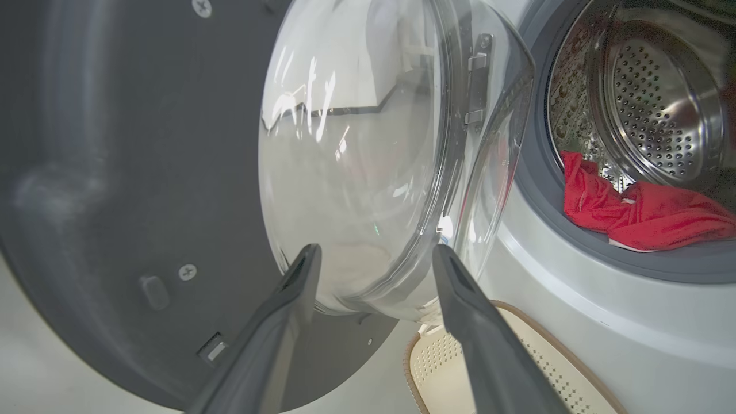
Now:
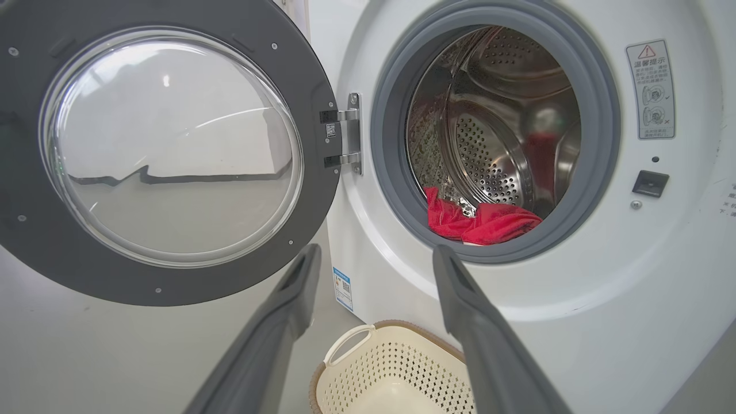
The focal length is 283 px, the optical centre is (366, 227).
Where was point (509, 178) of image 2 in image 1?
[686, 136]
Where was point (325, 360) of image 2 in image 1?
[420, 330]
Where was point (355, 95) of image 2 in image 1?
[487, 37]
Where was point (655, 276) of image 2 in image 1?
out of view
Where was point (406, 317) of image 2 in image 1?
[514, 302]
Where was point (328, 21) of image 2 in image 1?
out of view
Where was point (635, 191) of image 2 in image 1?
out of view
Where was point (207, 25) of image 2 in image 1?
out of view
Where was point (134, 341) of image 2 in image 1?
hidden
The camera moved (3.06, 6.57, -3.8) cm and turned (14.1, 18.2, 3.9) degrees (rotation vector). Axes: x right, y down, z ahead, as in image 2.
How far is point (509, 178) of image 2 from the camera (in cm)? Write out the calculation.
Match in image 1: (686, 136)
Lens distortion: too large to triangulate
Estimated depth ≈ 68.1 cm
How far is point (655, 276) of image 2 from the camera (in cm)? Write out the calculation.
Match in image 1: out of view, so can't triangulate
Estimated depth ≈ 24.8 cm
